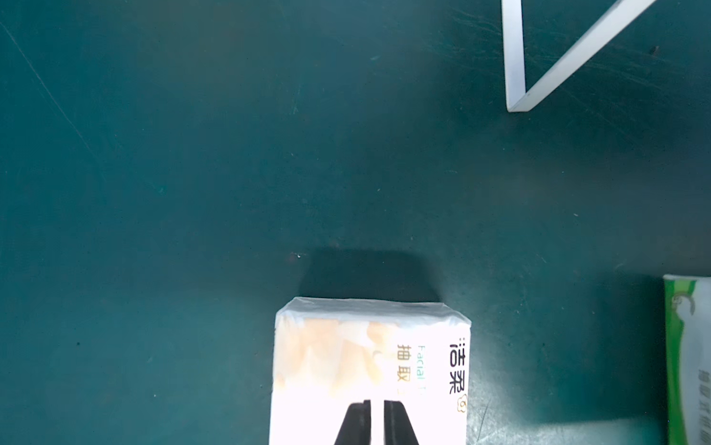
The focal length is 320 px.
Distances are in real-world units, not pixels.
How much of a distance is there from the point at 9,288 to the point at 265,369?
147mm

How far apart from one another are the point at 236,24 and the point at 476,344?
0.224m

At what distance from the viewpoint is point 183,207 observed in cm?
19.0

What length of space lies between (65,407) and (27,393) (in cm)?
2.2

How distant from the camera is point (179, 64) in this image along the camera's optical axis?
19.1cm

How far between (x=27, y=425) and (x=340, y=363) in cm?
18.8

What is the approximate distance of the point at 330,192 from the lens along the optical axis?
188mm

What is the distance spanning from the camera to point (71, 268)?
190 millimetres

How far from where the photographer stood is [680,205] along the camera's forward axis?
0.601 ft

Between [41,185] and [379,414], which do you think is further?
[41,185]

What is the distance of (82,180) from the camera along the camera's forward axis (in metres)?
0.191

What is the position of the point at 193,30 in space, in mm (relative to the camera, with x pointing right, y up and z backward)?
(-93, 104, -191)

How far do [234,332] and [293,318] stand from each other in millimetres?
66

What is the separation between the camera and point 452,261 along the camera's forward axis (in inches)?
7.31

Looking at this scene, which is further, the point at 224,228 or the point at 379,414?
the point at 224,228

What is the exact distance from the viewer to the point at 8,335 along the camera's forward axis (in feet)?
0.626

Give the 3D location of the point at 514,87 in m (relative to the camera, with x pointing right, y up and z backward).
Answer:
(0.096, 0.076, -0.185)

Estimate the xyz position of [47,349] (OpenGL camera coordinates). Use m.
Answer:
(-0.169, -0.065, -0.190)

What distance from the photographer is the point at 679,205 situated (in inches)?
7.22

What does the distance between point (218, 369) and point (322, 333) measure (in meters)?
0.087

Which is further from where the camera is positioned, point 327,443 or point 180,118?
point 180,118
